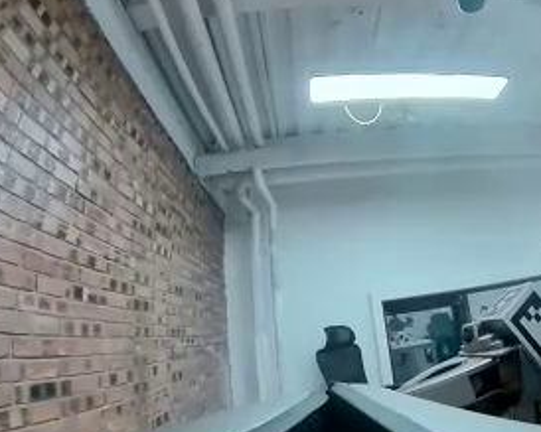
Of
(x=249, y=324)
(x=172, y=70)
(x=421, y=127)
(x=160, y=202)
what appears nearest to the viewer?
(x=160, y=202)

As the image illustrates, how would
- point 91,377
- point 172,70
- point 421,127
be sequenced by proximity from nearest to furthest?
point 91,377 → point 172,70 → point 421,127

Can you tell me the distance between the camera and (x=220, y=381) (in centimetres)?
213.2

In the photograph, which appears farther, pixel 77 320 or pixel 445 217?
pixel 445 217

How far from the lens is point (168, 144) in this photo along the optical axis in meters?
1.835

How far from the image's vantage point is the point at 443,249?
2455 millimetres

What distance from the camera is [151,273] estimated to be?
1463 mm

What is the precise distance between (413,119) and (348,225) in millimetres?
1139

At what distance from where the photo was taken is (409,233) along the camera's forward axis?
8.373 ft

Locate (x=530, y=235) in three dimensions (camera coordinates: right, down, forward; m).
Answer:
(2.640, 0.180, 2.322)

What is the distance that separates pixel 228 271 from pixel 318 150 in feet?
4.463

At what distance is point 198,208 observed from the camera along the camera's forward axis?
226.8 centimetres

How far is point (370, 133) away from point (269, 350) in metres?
1.910

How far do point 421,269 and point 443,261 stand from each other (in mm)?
238

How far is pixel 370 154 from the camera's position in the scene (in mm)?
2198

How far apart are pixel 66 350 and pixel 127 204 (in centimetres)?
68.3

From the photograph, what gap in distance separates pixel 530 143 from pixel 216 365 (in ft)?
11.038

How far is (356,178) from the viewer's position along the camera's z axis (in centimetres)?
281.2

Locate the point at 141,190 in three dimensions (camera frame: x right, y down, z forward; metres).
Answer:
(-0.643, -0.129, 1.471)

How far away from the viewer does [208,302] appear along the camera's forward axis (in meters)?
2.209

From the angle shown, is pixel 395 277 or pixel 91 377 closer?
pixel 91 377

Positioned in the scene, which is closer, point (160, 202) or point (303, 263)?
point (160, 202)

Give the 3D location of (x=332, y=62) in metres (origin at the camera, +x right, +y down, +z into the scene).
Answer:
(0.414, -1.123, 1.993)
